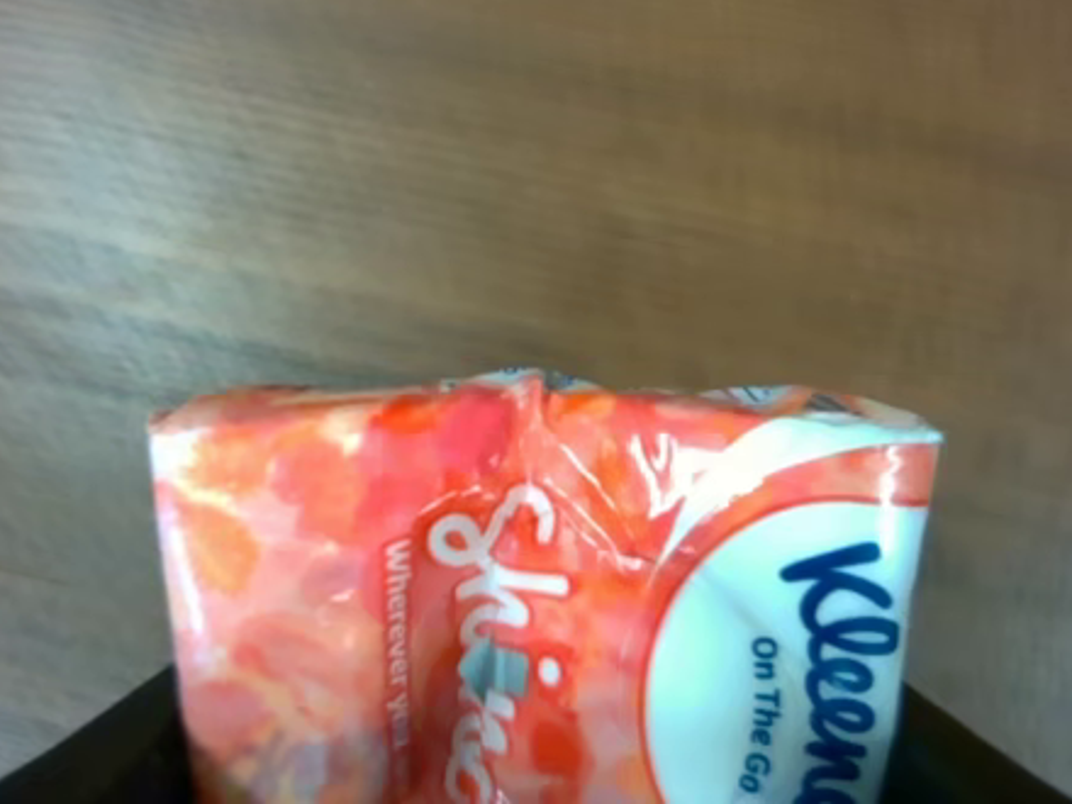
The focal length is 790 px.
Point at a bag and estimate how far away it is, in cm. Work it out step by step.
Location: (542, 585)
Edges: (169, 587), (912, 587)
Apparent span = 912 - 169 = 743 px
Real span ≈ 6.2 cm
Distance from the camera = focal length * real span / apparent span = 790 * 6.2 / 743 = 6.6 cm
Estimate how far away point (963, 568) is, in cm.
12.3
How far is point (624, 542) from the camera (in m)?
0.068
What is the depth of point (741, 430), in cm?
6.6
